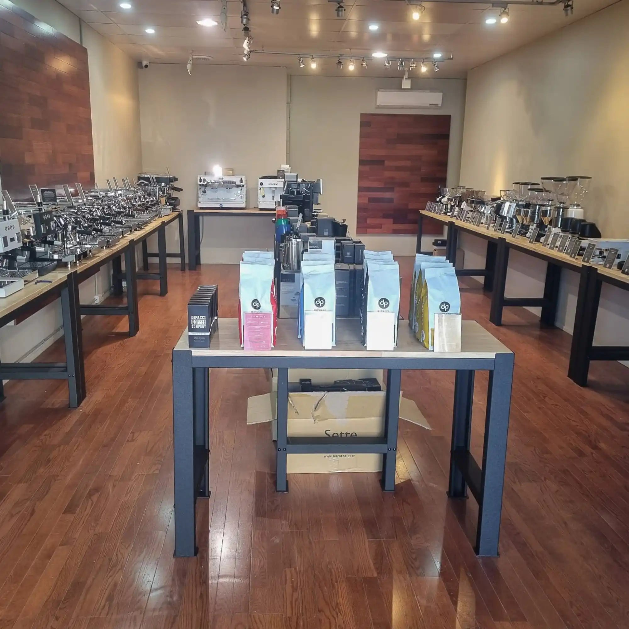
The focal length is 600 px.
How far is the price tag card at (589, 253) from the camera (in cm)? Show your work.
Edge pixels: (592, 242), (585, 263)
Real span: about 14.8 cm
Span in pixels = sqrt((592 - 585)^2 + (263 - 242)^2) = 22 px
Distance from the camera = focal length * real span / span in pixels = 600 * 14.8 / 22 = 403.6 cm
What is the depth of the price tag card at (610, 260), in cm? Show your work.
Edge pixels: (614, 248), (606, 268)
Real span: about 13.9 cm
Span in pixels = sqrt((614 - 606)^2 + (268 - 248)^2) = 22 px
Distance from the camera = focal length * real span / span in pixels = 600 * 13.9 / 22 = 379.1 cm
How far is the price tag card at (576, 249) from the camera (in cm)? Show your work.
Edge pixels: (578, 238), (571, 257)
Real span: about 15.0 cm
Span in pixels = sqrt((578 - 571)^2 + (257 - 238)^2) = 20 px
Distance from the camera = focal length * real span / span in pixels = 600 * 15.0 / 20 = 450.0 cm
